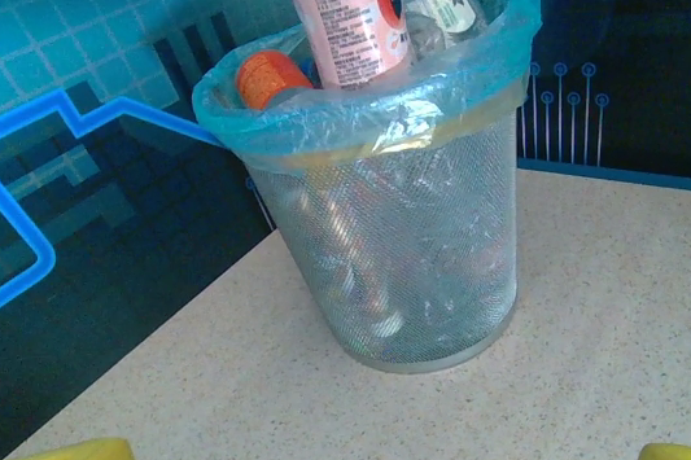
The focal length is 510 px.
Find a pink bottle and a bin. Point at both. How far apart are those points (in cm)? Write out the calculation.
Pink bottle: at (353, 18), depth ≈ 29.6 cm
Bin: at (384, 180), depth ≈ 35.5 cm
Offset in the image plane ≈ 8.6 cm
Depth offset = 35.5 - 29.6 = 5.9 cm
Distance = √(offset in the image plane² + depth offset²) = √(8.6² + 5.9²) = 10.4 cm
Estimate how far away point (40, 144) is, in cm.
50.8
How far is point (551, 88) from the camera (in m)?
0.682
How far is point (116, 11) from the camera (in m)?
0.532
